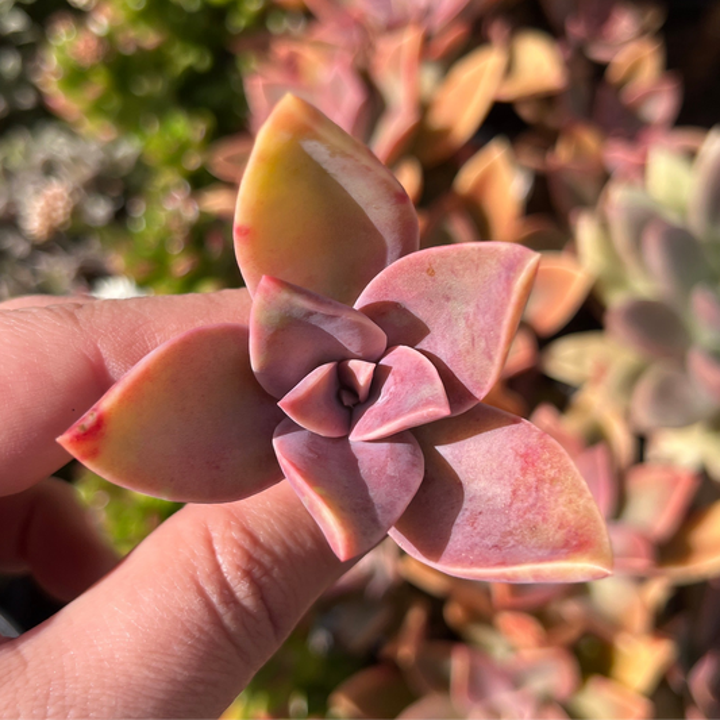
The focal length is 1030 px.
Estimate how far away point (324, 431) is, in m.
0.121
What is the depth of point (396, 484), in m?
0.116
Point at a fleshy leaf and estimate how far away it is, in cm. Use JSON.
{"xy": [503, 505], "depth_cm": 11.6}
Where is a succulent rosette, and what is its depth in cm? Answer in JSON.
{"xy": [355, 380], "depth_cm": 12.2}
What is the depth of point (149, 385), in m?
0.112
